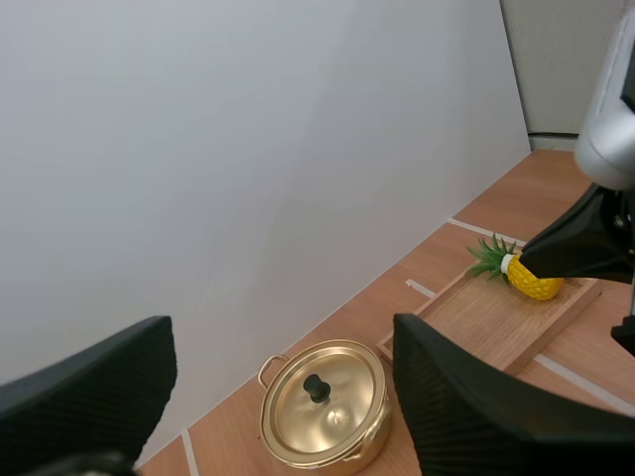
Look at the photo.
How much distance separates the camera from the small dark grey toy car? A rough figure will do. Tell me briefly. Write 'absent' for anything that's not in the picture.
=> absent
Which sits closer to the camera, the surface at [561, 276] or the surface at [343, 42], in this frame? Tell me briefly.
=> The surface at [561, 276] is closest.
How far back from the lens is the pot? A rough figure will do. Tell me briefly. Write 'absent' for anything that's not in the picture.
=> Approximately 46 centimeters.
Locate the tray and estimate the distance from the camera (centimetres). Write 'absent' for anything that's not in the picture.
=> [476, 333], 53 centimeters
